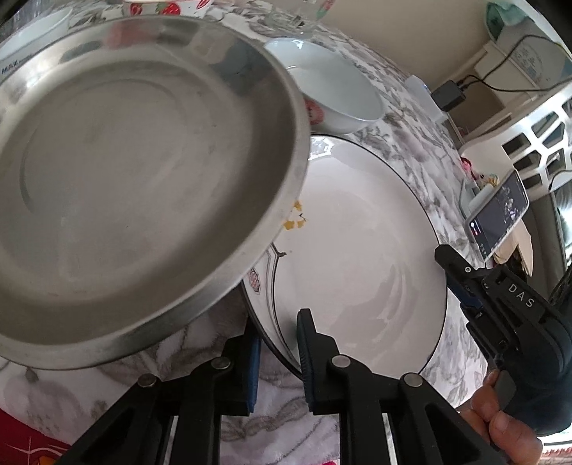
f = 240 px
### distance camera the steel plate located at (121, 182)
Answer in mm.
101 millimeters

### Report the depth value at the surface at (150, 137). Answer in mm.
115 millimeters

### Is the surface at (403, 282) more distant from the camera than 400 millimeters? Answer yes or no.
No

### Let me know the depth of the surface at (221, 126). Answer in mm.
135 millimeters

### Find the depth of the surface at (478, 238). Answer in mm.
268 millimeters

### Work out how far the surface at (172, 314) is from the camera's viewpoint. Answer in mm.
64 millimeters

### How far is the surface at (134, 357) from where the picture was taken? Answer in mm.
96 millimeters

